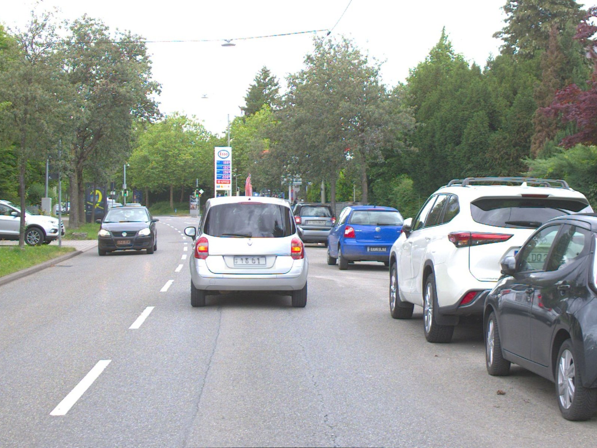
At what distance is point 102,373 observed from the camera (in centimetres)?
1158

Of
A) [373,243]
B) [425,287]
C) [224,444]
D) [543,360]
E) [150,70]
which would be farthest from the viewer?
[150,70]

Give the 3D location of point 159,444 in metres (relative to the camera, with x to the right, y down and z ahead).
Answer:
(-0.89, 1.40, 8.17)

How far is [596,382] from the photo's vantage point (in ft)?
28.2

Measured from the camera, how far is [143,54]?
62321 mm

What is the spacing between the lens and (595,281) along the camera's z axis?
8.99 meters

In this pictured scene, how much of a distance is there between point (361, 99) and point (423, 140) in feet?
19.8

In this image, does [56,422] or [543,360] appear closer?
[56,422]

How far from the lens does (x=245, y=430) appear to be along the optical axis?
8651 mm

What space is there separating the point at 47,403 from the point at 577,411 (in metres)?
4.05

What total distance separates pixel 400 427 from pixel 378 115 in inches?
1414

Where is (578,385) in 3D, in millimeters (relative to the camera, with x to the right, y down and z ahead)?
(1998, 1148, 9160)

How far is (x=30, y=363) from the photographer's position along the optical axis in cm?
1251

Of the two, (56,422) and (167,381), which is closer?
(56,422)

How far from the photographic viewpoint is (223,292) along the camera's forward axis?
1707 cm

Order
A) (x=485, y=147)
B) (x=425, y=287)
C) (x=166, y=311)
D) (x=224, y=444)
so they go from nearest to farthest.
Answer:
(x=224, y=444) → (x=425, y=287) → (x=166, y=311) → (x=485, y=147)

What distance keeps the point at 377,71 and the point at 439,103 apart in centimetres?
476

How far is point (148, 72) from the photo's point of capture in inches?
2409

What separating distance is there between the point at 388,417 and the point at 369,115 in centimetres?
3579

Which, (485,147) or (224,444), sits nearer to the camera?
(224,444)

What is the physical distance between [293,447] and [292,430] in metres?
0.66

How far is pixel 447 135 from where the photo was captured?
46823mm

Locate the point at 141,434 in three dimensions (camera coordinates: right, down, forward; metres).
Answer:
(-1.04, 1.39, 8.47)
